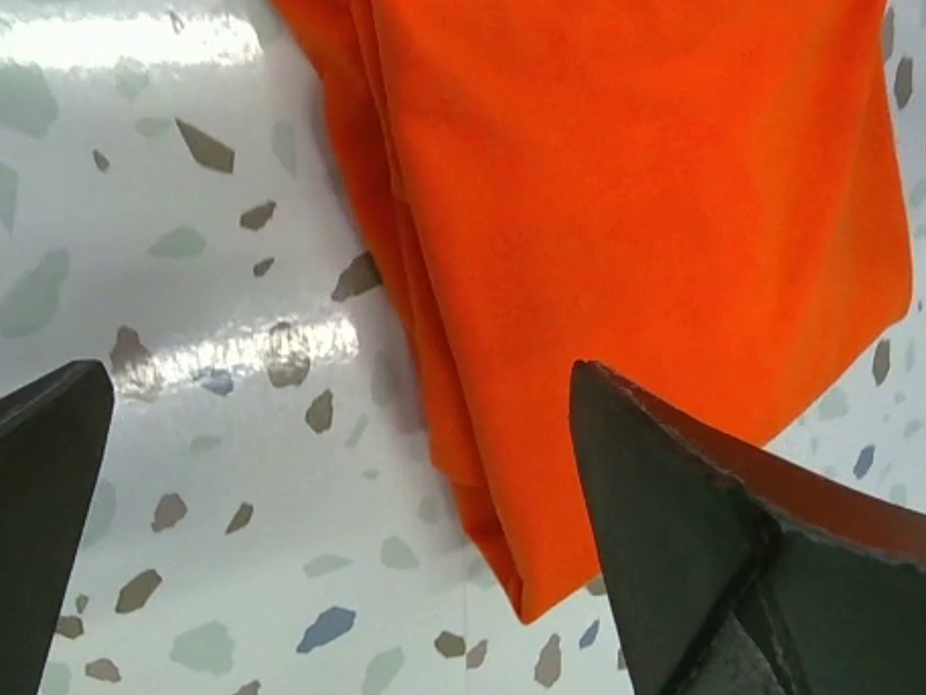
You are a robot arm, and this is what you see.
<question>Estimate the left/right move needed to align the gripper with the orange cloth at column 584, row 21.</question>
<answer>59 millimeters right.</answer>
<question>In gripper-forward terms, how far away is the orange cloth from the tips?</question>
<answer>90 millimeters.</answer>
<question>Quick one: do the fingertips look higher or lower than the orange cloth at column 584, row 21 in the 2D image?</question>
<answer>Lower.</answer>
